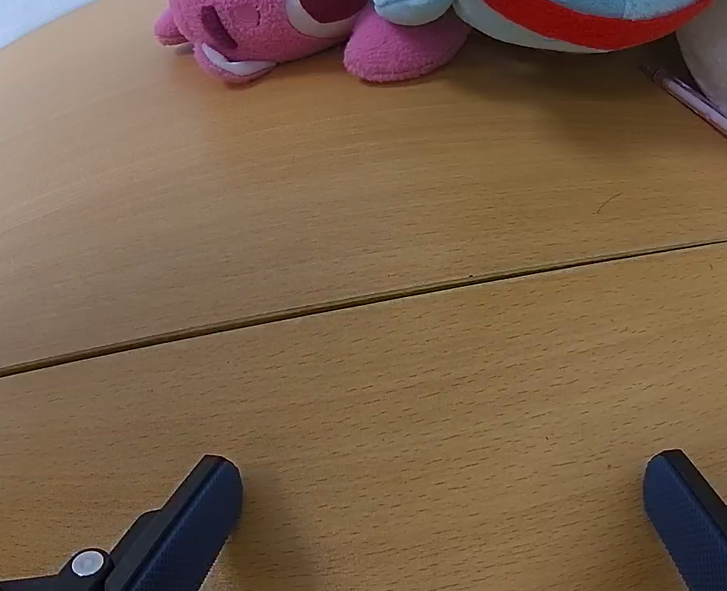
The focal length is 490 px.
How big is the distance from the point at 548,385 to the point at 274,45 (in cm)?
22.6

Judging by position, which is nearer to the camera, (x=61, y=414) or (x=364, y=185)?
(x=61, y=414)

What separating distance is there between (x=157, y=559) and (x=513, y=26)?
188 millimetres

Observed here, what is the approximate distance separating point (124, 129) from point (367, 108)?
0.15 meters

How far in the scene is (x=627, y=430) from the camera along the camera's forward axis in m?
0.11

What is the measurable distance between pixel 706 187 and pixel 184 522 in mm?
214

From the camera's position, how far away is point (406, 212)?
17.1cm

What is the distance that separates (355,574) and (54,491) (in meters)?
0.10

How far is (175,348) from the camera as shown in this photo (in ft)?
0.48

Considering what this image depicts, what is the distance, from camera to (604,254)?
14.7 cm

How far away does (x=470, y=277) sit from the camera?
0.15 meters

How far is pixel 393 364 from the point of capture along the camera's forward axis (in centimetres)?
13.3

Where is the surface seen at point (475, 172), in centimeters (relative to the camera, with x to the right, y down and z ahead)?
(4.2, -4.8, 18.1)

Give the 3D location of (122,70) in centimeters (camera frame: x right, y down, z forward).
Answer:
(-20.4, -18.2, 33.3)

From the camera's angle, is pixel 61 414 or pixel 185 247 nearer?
pixel 61 414

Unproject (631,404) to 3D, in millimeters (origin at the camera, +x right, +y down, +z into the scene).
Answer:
(71, 29, 113)

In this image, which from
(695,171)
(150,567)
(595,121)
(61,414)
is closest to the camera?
(150,567)

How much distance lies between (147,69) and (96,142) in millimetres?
101

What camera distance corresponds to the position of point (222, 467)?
0.345ft

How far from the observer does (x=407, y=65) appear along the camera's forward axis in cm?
22.6

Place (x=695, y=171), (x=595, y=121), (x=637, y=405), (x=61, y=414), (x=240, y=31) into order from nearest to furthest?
(x=637, y=405) < (x=61, y=414) < (x=695, y=171) < (x=595, y=121) < (x=240, y=31)

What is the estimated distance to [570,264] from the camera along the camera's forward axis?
5.81 inches

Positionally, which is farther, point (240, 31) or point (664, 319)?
point (240, 31)
